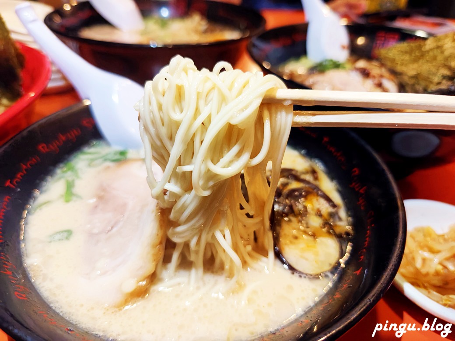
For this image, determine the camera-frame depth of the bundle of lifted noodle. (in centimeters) 20.1 cm.
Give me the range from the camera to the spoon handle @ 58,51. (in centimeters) 29.3 cm.
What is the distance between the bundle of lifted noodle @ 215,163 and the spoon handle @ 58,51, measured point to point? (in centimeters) 16.5 cm.
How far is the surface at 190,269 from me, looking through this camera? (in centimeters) 22.5 cm.
